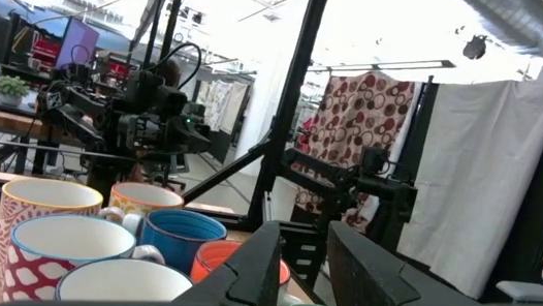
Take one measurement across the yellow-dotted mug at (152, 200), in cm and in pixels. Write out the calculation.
Physical size ≈ 8.1 cm
Edge pixels: (110, 194), (182, 205)
Size in pixels = √((182 - 110)² + (205 - 194)²) = 73 px
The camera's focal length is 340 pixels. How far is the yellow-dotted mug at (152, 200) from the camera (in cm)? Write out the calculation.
Depth = focal length × physical size / size in pixels = 340 × 8.1 / 73 = 37.7 cm
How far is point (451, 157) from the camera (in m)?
2.311
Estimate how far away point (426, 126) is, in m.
2.513
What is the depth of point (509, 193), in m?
1.941
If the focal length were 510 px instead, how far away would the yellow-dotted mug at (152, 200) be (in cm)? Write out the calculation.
Depth = focal length × physical size / size in pixels = 510 × 8.1 / 73 = 56.6 cm
